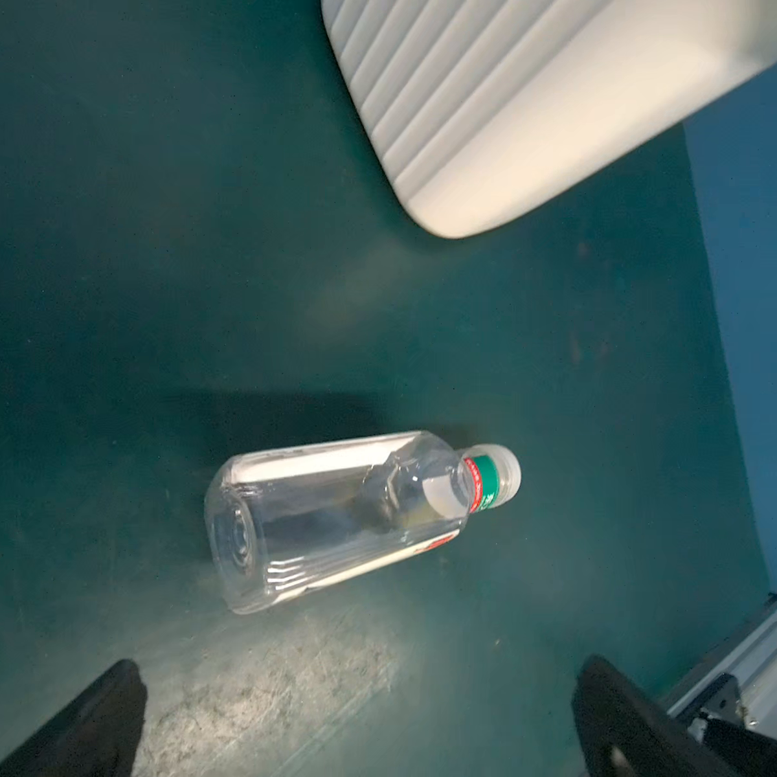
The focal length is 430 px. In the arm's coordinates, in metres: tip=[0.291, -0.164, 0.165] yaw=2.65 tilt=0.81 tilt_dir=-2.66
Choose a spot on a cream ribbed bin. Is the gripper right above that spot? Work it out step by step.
Cream ribbed bin: pixel (519, 101)
Where the gripper would land: (202, 575)
Offset right in the image ~ 0.117 m
Offset up in the image ~ 0.219 m
Image right, in the arm's axes = (cos(yaw), sin(yaw)) = (cos(2.65), sin(2.65)) = (-0.882, 0.472)
Image up, in the arm's axes = (-sin(yaw), cos(yaw)) = (-0.472, -0.882)
Move = offset right * image right + offset up * image up = 0.117 * (-0.882, 0.472) + 0.219 * (-0.472, -0.882) = (-0.207, -0.138) m
Goal = tip + move = (0.291, -0.164) + (-0.207, -0.138) = (0.084, -0.302) m
Distance to move = sqrt((-0.207)**2 + (-0.138)**2) = 0.249 m
Lined up (within 0.02 m)? 0.249 >= 0.02, so no
